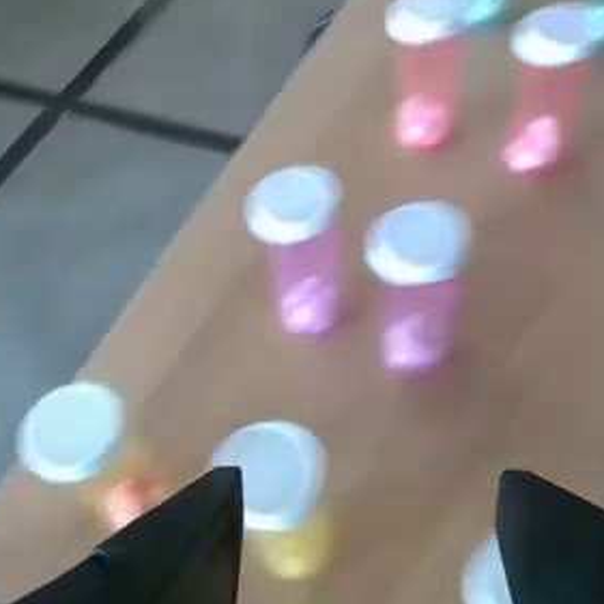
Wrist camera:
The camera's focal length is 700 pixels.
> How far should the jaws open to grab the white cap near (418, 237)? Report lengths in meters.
Approx. 0.030 m.
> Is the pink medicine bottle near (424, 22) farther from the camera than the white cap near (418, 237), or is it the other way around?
The pink medicine bottle.
